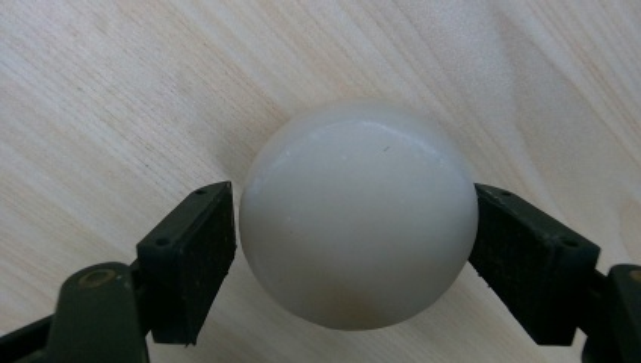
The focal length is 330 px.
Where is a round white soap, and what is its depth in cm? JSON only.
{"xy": [359, 209], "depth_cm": 7.6}
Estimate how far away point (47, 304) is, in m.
0.131
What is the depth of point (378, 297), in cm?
8.2
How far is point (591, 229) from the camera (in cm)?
12.8
